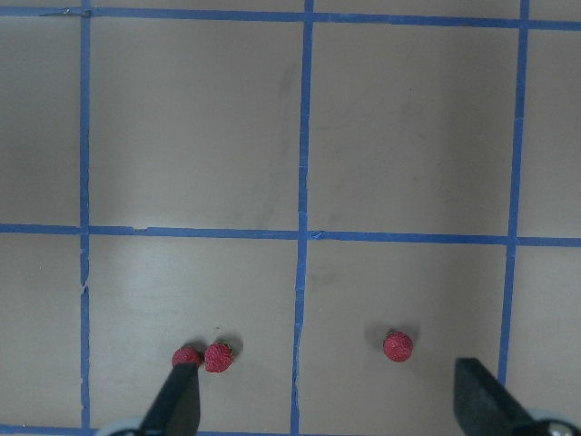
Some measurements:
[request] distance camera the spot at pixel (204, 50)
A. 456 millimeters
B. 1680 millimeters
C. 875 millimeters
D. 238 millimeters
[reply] A. 456 millimeters
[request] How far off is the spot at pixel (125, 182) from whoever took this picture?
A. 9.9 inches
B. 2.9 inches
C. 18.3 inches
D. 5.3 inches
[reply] C. 18.3 inches
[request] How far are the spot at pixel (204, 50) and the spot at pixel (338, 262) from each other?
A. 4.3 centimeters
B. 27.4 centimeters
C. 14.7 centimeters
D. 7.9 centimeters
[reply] B. 27.4 centimeters
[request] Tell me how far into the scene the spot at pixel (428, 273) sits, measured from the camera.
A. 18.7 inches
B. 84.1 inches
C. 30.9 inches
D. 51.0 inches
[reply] A. 18.7 inches
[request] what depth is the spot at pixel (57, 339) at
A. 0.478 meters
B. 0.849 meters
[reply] A. 0.478 meters
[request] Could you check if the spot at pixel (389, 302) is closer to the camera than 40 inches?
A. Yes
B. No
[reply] A. Yes
